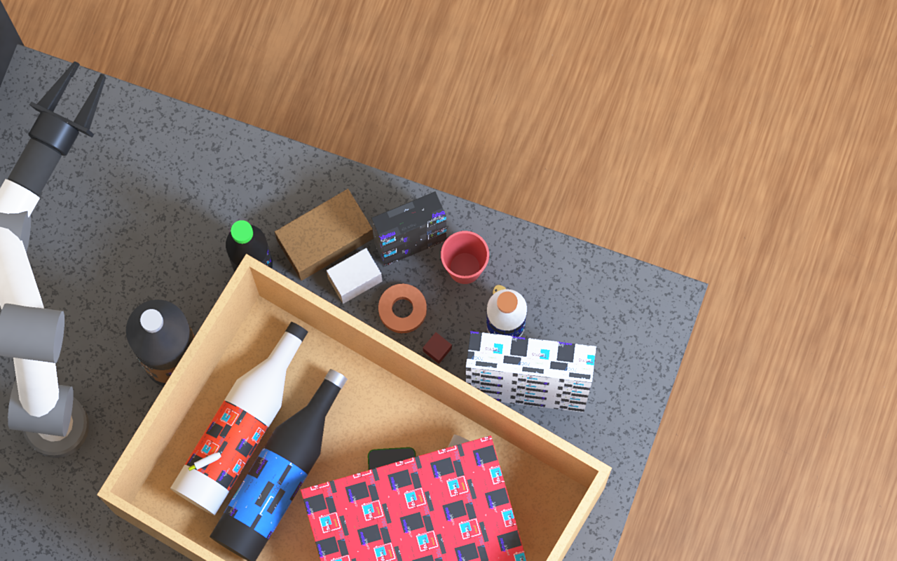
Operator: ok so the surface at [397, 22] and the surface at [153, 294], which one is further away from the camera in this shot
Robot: The surface at [397, 22].
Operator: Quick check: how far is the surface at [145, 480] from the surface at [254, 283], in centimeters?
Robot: About 33 cm.
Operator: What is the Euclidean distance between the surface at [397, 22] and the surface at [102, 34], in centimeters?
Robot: Somewhere around 52 cm.
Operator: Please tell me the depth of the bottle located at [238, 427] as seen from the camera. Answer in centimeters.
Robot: Close to 435 cm.
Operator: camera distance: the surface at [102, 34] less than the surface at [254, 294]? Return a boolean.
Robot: False
